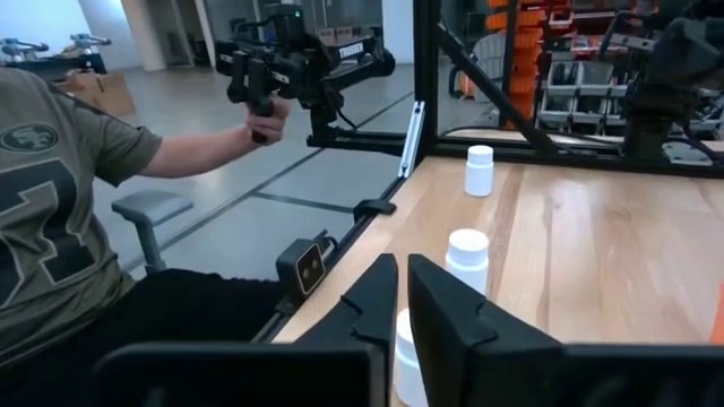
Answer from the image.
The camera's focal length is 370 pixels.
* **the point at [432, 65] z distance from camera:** 64 cm.
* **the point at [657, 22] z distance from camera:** 42 cm.
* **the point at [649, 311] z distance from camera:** 33 cm.
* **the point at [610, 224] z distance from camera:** 46 cm.
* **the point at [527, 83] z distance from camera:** 235 cm.
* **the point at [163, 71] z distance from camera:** 568 cm.
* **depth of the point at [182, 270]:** 75 cm.
